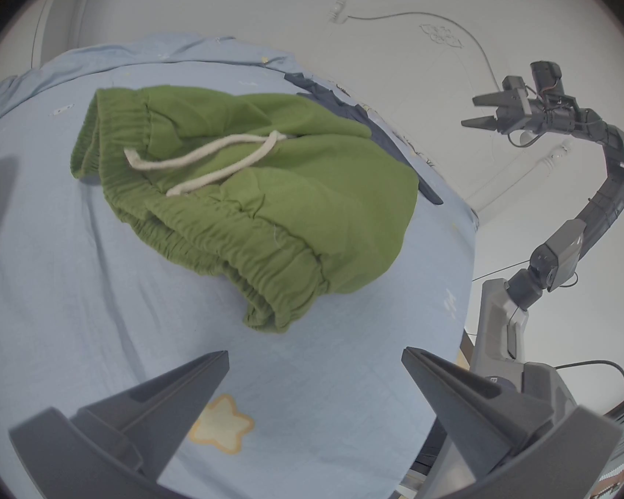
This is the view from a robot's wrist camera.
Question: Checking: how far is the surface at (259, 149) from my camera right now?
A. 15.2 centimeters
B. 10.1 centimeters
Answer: A

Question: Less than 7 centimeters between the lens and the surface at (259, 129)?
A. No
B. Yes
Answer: A

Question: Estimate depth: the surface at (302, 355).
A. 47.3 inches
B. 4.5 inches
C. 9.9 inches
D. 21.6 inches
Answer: B

